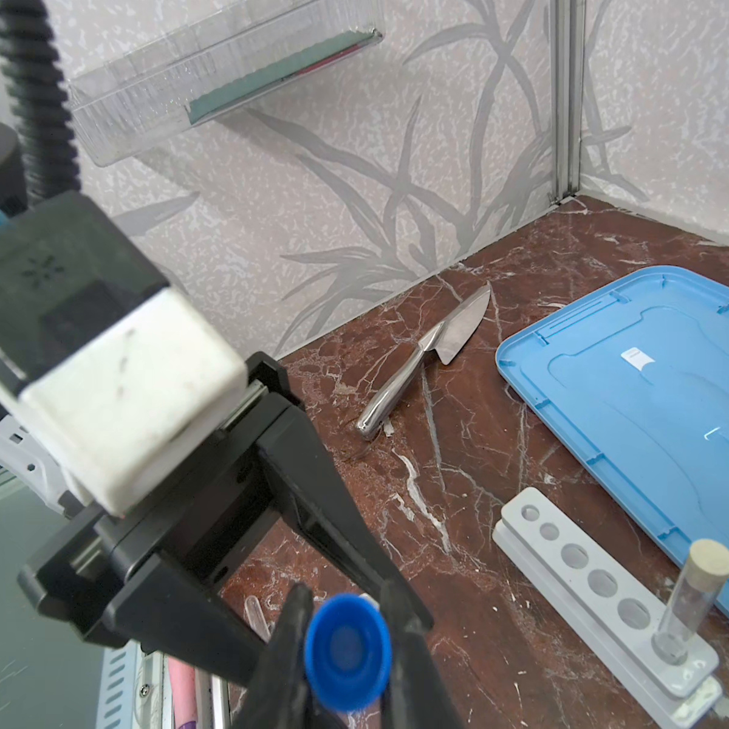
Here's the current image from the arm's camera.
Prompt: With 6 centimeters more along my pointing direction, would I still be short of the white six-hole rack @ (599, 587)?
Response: yep

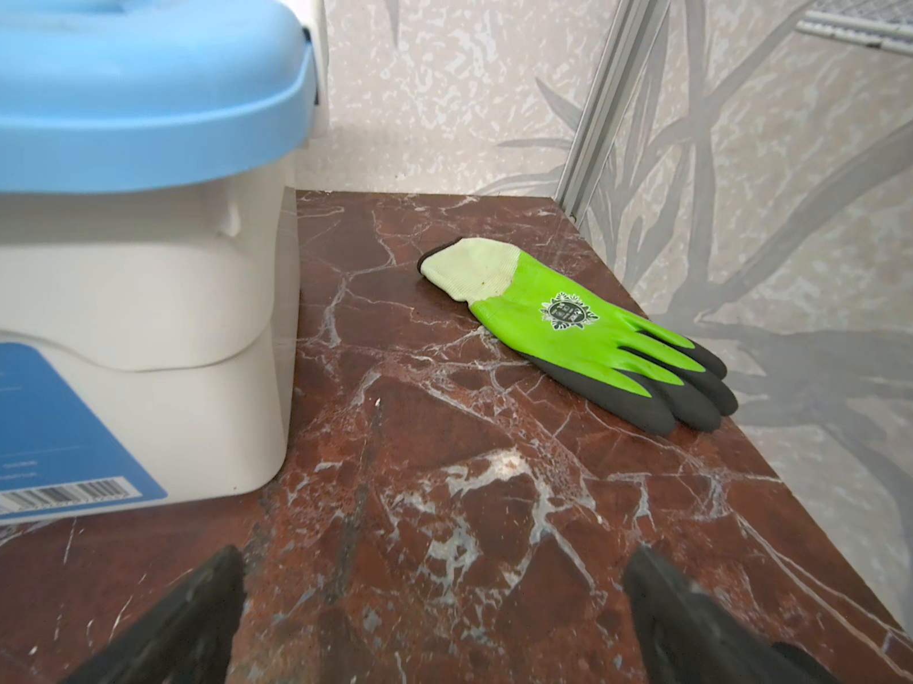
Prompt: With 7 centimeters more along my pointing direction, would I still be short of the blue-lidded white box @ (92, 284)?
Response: nope

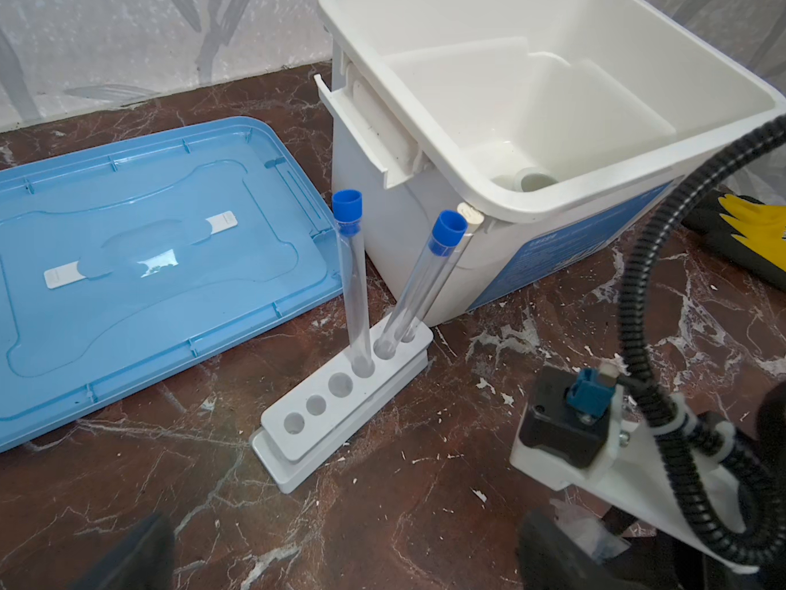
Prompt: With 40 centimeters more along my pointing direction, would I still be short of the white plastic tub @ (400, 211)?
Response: nope

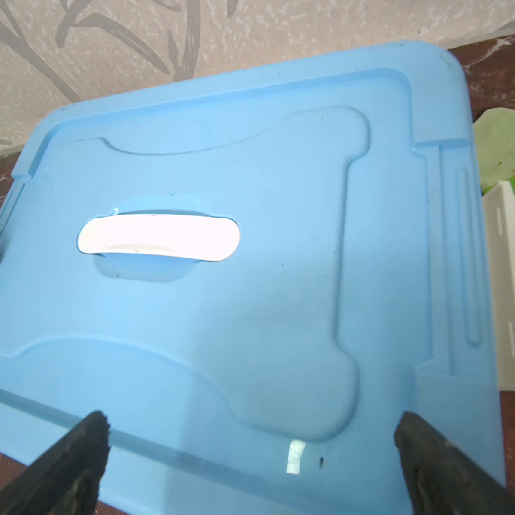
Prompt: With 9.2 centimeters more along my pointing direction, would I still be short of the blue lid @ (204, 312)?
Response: nope

